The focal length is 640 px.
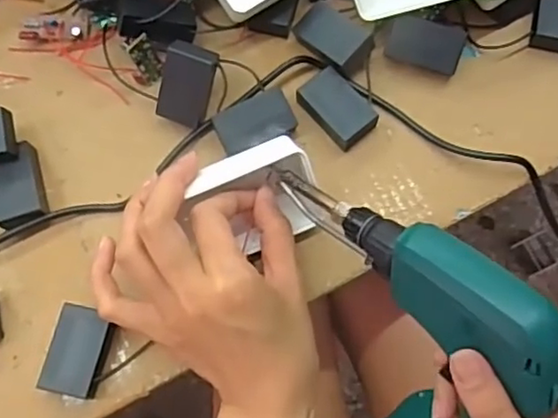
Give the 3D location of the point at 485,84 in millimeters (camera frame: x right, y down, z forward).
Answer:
(137, -83, 417)

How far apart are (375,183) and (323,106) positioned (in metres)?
0.06

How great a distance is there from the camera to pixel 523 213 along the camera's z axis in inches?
44.46

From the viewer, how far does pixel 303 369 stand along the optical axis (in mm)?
351

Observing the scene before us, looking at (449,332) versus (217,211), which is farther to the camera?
(217,211)

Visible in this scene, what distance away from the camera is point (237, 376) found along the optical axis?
34.5cm

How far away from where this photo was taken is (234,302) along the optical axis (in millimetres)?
321

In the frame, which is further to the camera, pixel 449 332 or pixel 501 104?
pixel 501 104

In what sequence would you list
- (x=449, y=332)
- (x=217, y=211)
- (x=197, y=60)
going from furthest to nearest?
(x=197, y=60) > (x=217, y=211) > (x=449, y=332)

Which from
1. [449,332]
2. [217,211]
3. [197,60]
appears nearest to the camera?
[449,332]

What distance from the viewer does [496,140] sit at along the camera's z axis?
0.40m

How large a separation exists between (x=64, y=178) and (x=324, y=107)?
0.17m

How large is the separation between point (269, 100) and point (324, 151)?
49mm

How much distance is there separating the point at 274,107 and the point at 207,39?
0.245 feet

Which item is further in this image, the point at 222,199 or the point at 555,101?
the point at 555,101

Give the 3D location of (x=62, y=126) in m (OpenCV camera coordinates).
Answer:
(-0.142, -0.054, 0.420)

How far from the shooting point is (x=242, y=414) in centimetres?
35.4

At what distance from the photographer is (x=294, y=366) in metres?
0.34

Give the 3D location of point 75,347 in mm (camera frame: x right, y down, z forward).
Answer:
(-115, 78, 369)

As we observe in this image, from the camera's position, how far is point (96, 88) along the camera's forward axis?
1.399ft

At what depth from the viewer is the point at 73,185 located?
1.337 ft

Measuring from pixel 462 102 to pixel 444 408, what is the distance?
192 millimetres

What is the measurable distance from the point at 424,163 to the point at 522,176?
0.06 meters
